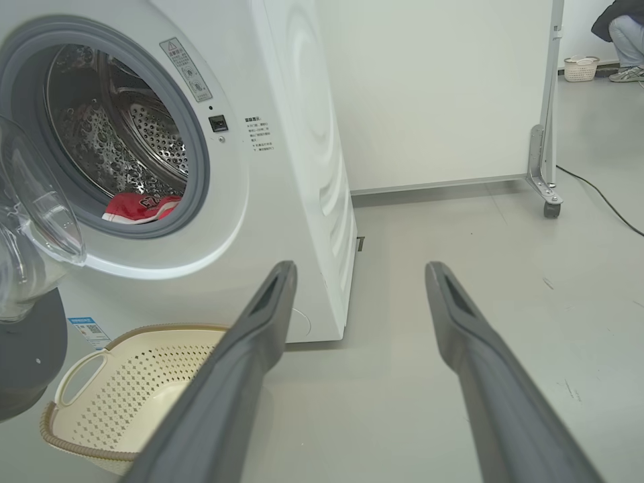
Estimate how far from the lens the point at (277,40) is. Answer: 46 cm.
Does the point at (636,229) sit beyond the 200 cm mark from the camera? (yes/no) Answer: No.
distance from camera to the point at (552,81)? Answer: 89 cm.
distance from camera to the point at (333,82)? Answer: 98 cm.
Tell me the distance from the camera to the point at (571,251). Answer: 81 cm.
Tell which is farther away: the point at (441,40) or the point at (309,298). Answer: The point at (441,40).
